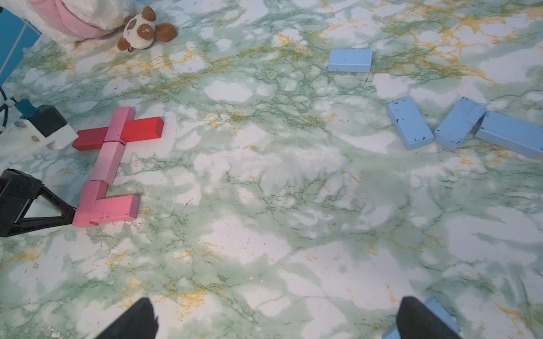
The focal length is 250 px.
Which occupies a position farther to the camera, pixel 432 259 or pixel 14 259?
pixel 14 259

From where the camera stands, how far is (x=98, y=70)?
491 millimetres

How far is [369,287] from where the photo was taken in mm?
256

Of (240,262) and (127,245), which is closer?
(240,262)

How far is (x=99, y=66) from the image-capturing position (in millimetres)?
496

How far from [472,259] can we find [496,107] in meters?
0.18

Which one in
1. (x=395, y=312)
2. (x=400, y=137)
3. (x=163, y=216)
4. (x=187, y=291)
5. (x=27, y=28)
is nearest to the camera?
(x=395, y=312)

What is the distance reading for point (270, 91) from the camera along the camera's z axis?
386 mm

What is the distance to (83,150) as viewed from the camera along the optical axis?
0.41 meters

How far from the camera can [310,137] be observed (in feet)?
1.11

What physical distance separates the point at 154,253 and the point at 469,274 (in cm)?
34.3

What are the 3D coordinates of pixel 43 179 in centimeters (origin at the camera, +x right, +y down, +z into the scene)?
(-36.4, 1.5, 40.1)

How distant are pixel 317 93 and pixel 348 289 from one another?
244 mm

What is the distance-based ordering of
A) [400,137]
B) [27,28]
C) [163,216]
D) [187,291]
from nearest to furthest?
[187,291]
[400,137]
[163,216]
[27,28]

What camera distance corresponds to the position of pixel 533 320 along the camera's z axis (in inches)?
8.82

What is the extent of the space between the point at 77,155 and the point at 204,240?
27.7cm

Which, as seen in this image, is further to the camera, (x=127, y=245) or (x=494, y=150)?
(x=127, y=245)

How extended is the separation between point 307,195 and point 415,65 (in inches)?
9.25

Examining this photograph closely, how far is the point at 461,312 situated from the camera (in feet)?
0.77

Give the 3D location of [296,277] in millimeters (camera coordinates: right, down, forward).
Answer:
(28, 108, 272)

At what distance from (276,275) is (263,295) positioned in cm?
2.3

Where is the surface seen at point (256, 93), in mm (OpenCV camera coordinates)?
(-23, -111, 390)

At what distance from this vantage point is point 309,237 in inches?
11.26
